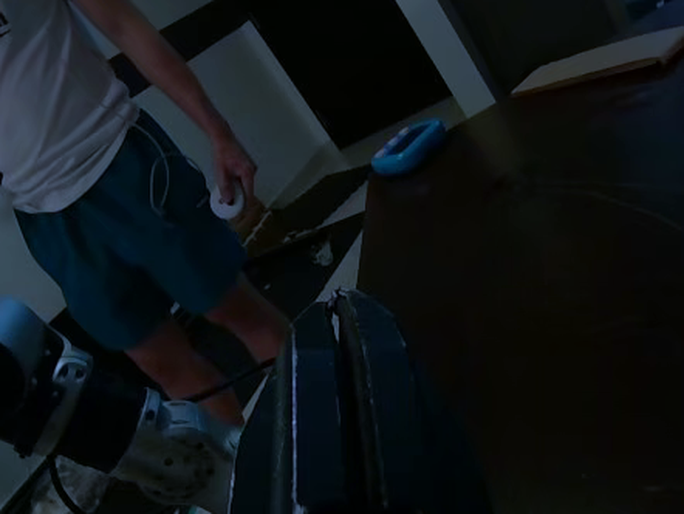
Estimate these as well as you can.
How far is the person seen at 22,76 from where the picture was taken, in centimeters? roughly 103.7 centimeters
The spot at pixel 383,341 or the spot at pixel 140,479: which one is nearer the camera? the spot at pixel 383,341
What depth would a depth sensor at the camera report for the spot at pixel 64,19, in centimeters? roughly 106.9 centimeters
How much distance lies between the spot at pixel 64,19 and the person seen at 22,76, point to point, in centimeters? roughly 13.1 centimeters
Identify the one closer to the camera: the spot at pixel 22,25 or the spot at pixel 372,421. the spot at pixel 372,421
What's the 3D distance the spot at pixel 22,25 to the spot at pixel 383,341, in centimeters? roughly 116.7 centimeters
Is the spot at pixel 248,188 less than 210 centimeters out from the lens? yes
